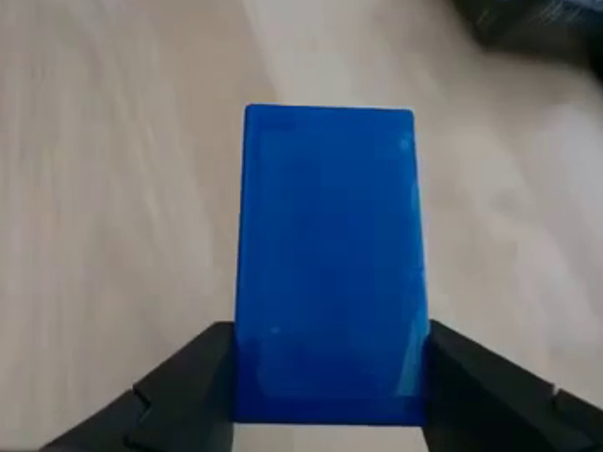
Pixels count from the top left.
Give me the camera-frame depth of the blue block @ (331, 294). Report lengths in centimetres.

9.8 centimetres.

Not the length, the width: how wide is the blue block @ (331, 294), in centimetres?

3.4 centimetres.

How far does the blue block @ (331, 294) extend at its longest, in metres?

0.061 metres.

